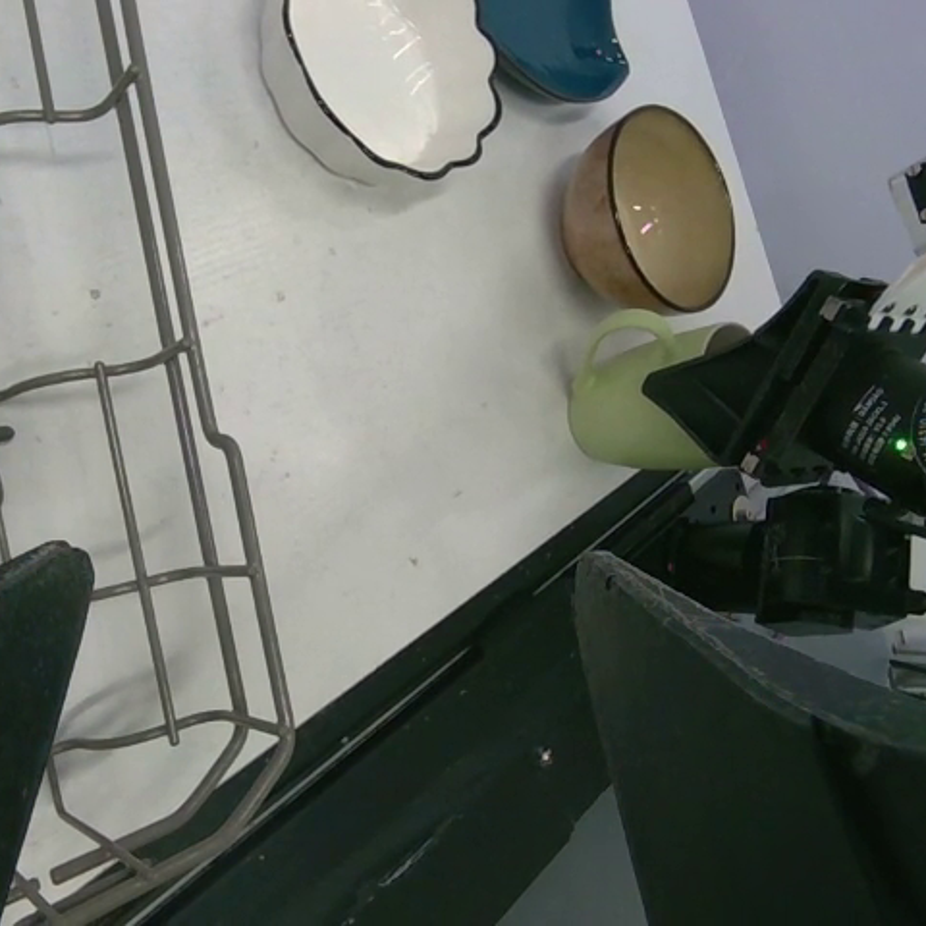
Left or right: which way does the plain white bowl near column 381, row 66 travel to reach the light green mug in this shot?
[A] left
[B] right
[B]
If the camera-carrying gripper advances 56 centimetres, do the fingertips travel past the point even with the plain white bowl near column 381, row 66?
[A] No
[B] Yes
[B]
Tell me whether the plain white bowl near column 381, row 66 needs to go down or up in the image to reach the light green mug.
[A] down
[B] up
[A]
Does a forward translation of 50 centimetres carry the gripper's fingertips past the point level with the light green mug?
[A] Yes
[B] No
[A]
